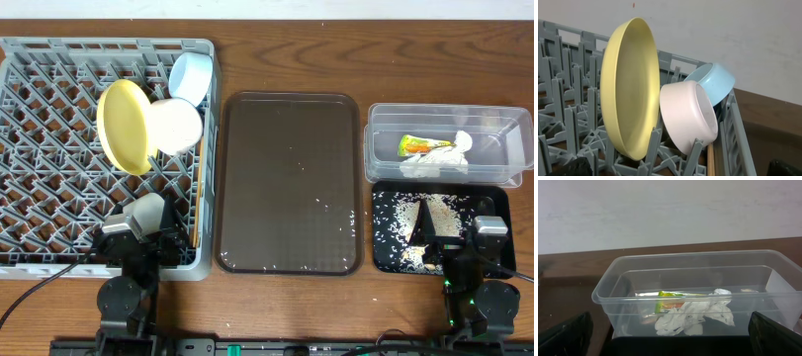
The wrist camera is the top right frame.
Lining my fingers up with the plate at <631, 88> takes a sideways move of 6.5 cm to the left.
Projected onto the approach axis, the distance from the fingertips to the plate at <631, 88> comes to 18.5 cm.
